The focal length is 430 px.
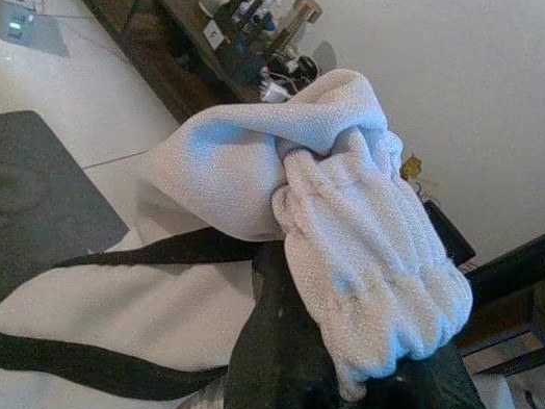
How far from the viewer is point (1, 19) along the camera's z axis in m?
1.195

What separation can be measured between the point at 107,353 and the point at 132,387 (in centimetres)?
1.3

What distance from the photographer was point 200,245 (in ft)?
0.371

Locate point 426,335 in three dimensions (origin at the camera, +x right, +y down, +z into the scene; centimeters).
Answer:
(2.3, 1.9, 6.0)

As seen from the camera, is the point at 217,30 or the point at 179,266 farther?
the point at 217,30

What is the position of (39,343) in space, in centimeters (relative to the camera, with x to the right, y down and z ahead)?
(-7.0, 4.2, 12.8)

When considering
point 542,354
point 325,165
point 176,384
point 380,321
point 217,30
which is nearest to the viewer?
point 380,321

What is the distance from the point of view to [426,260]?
0.230 feet

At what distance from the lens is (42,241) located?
0.585m

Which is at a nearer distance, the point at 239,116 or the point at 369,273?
the point at 369,273

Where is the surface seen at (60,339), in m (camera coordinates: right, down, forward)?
(-0.062, 0.040, 0.125)

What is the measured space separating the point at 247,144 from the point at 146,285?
2.24 inches

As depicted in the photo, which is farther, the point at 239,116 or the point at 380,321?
the point at 239,116

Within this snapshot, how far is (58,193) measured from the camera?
0.638m

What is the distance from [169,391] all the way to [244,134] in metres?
0.068

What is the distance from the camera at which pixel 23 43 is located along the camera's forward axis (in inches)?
49.30

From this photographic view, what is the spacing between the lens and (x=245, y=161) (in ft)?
0.284

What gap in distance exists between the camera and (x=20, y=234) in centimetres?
57.3

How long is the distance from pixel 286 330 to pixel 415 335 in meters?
0.019

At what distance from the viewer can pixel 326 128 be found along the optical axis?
0.083 metres

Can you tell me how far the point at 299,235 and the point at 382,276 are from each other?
0.61 inches

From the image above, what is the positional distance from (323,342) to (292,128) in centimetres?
4.2

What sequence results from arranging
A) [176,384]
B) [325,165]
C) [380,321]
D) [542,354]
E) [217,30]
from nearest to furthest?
[380,321]
[325,165]
[176,384]
[542,354]
[217,30]
